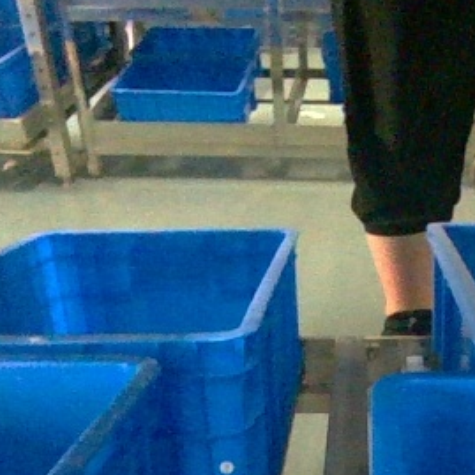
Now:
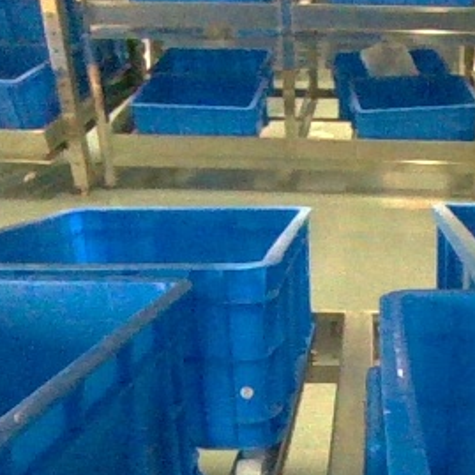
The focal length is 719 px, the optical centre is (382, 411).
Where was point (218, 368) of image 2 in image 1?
[193, 443]
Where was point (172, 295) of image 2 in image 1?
[137, 385]
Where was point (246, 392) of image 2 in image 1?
[226, 468]
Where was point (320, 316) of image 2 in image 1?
[310, 342]
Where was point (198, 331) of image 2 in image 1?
[171, 404]
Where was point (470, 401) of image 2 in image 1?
out of view
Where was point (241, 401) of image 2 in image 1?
out of view
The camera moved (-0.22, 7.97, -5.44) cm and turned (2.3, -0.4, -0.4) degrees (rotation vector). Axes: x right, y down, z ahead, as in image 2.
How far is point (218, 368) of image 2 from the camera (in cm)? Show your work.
In image 1: (193, 443)
Lens distortion: small
With the camera's turn undone = (193, 443) rotated by (-2.3, 0.4, 0.4) degrees = (198, 471)
Parallax in y = 471 - 368 = 103 px
Pixels from centre = 471 - 411 = 60 px
Depth = (focal length * move down - pixels from centre * move ahead) / parallax = (719 * 7.97 - 60 * (-5.44)) / 103 = (5730.43 - (-326.4)) / 103 = 6056.83 / 103 = 58.8 cm
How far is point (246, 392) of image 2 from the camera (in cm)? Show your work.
In image 1: (226, 468)
Lens distortion: small
With the camera's turn undone = (226, 468) rotated by (-2.3, 0.4, 0.4) degrees = (230, 496)
Parallax in y = 496 - 392 = 104 px
Pixels from centre = 496 - 411 = 85 px
Depth = (focal length * move down - pixels from centre * move ahead) / parallax = (719 * 7.97 - 85 * (-5.44)) / 104 = (5730.43 - (-462.4)) / 104 = 6192.83 / 104 = 59.5 cm
